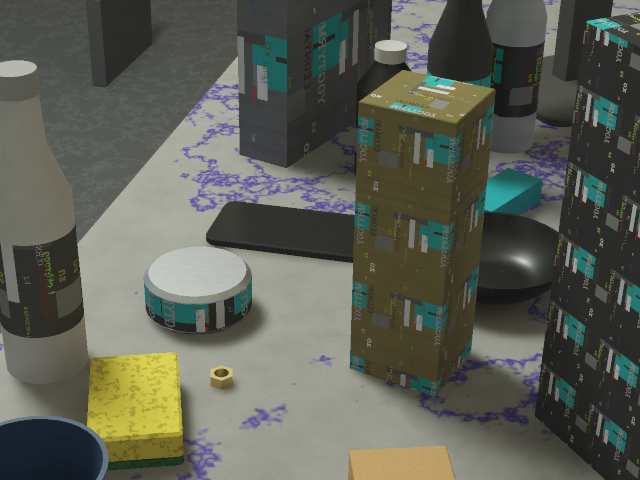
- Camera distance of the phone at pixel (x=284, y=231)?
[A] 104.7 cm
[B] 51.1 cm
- [A] 104.7 cm
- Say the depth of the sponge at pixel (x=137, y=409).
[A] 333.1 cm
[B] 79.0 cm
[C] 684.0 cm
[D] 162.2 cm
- [B] 79.0 cm
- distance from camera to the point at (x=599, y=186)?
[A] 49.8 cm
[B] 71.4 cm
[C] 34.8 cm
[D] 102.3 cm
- [B] 71.4 cm
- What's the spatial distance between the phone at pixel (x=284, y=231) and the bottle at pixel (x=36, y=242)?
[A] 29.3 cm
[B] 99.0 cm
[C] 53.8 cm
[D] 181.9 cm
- [A] 29.3 cm
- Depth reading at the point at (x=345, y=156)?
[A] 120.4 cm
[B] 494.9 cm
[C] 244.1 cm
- [A] 120.4 cm
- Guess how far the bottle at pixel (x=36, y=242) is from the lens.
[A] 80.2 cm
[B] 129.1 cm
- [A] 80.2 cm
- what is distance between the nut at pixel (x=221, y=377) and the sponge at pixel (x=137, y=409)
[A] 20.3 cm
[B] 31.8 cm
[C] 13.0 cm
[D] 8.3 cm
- [D] 8.3 cm
